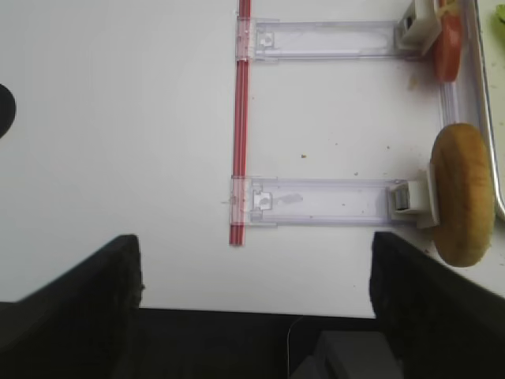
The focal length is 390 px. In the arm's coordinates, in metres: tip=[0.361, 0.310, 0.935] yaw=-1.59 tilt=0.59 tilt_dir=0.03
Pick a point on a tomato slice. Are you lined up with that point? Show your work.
Tomato slice: pixel (450, 41)
Going straight down, the gripper lands at: (260, 259)
Error right in the picture ≈ 0.129 m
Error up in the picture ≈ 0.143 m
Picture right, in the arm's axes = (cos(yaw), sin(yaw)) = (cos(-1.59), sin(-1.59)) = (-0.019, -1.000)
Picture up, in the arm's axes = (-sin(yaw), cos(yaw)) = (1.000, -0.019)
Move = error right × picture right + error up × picture up = 0.129 × (-0.019, -1.000) + 0.143 × (1.000, -0.019) = (0.141, -0.132) m
Target = tip + move = (0.361, 0.310) + (0.141, -0.132) = (0.502, 0.178) m
Distance to move = √(0.141² + (-0.132)²) = 0.193 m
Lined up (within 0.02 m)? 0.193 ≥ 0.02, so no
